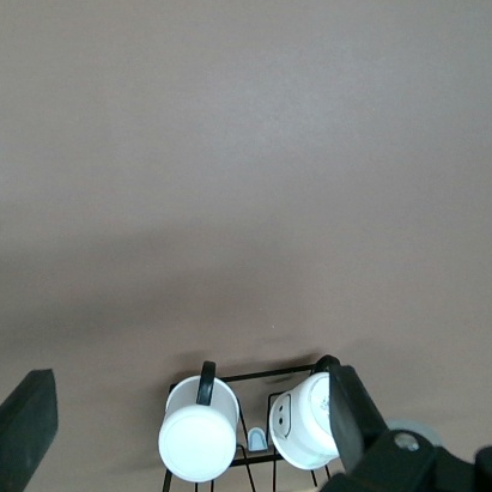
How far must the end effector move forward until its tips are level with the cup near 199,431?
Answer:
0.316 metres in the pointing direction.
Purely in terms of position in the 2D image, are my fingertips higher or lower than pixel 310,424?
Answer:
The fingertips are higher in the 2D image.
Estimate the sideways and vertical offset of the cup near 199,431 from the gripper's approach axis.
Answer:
Go 0.014 metres left and 0.224 metres down.
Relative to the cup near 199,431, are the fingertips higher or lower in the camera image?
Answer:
The fingertips are higher in the camera image.
